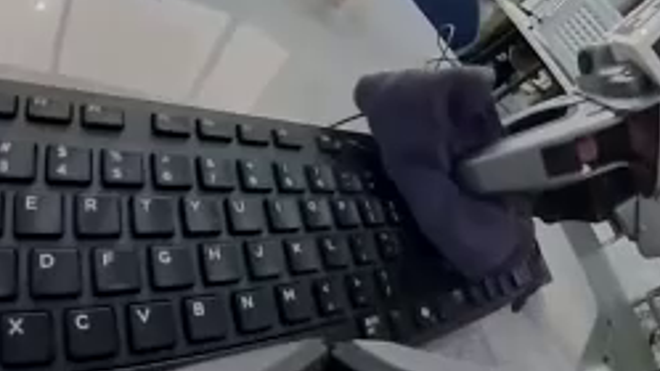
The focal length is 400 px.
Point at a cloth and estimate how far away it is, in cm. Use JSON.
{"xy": [436, 155], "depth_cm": 23.6}
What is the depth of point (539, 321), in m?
0.28
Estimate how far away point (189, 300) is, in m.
0.13
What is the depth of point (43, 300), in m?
0.10
